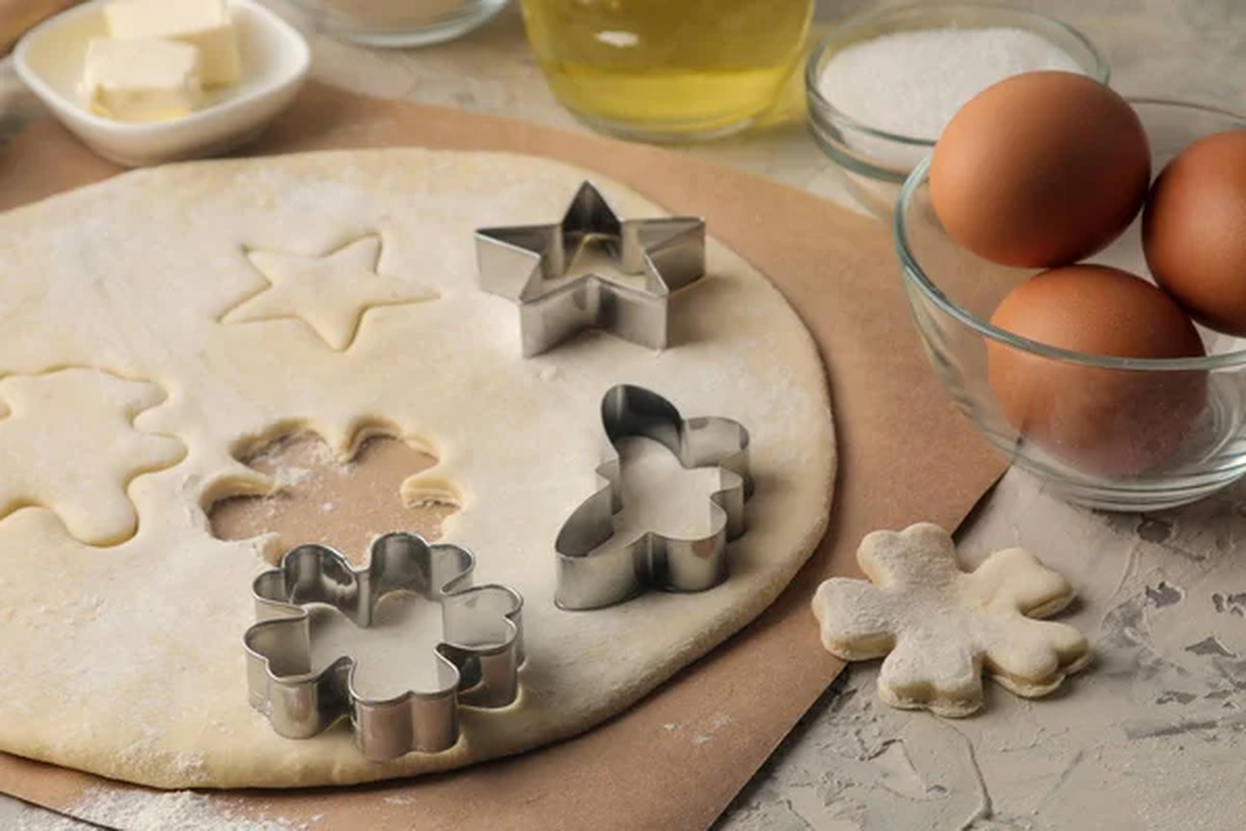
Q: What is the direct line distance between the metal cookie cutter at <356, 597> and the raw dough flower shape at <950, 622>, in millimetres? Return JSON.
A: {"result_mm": 127}
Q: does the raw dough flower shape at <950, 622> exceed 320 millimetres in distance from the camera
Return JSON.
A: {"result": true}
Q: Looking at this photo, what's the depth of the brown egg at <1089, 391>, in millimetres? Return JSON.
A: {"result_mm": 540}
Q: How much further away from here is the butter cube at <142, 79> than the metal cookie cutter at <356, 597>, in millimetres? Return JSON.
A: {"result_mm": 158}
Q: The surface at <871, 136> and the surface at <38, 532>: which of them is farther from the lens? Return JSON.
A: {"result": "surface at <871, 136>"}
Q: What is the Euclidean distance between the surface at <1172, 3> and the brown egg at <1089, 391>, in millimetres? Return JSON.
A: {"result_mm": 311}
